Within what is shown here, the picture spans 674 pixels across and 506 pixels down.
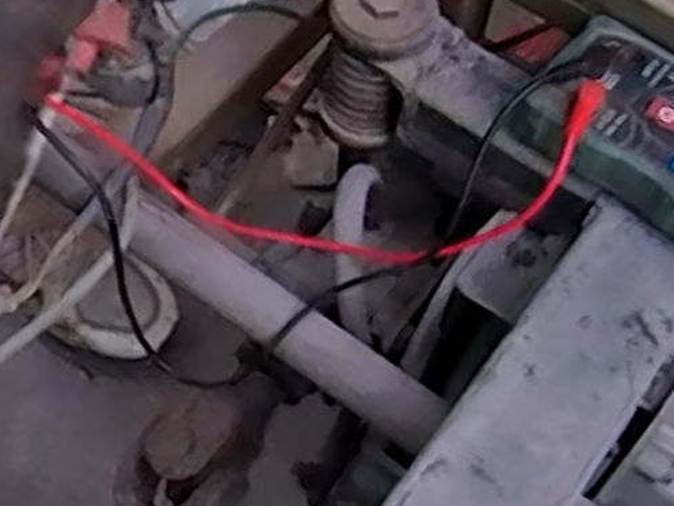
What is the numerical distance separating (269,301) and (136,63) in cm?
11.0

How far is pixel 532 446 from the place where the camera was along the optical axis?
0.327 metres

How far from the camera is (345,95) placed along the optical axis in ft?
1.397

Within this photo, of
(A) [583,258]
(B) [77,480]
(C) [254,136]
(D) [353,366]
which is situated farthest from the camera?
(C) [254,136]

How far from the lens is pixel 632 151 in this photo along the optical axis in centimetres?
35.1

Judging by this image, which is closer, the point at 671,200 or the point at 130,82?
the point at 671,200

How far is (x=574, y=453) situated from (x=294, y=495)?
36.6 cm

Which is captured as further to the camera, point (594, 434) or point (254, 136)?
point (254, 136)

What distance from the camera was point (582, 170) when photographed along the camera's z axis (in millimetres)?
364

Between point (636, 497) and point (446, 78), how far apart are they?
0.208 meters

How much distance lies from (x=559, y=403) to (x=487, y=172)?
106mm

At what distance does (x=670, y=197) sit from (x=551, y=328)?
2.39 inches

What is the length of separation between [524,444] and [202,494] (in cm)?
20.7

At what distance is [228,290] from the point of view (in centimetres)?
41.1

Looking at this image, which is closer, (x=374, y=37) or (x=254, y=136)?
(x=374, y=37)

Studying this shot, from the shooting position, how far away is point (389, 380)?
396mm

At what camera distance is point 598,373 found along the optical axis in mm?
340

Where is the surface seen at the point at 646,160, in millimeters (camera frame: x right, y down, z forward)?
(106, -32, 349)

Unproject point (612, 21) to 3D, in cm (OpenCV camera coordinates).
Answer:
(10.1, -8.5, 37.4)

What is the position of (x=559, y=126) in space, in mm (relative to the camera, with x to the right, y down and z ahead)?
(80, -45, 364)

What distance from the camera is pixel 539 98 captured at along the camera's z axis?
362 mm

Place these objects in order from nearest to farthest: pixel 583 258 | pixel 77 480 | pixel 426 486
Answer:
pixel 426 486 → pixel 583 258 → pixel 77 480

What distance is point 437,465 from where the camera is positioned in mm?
323
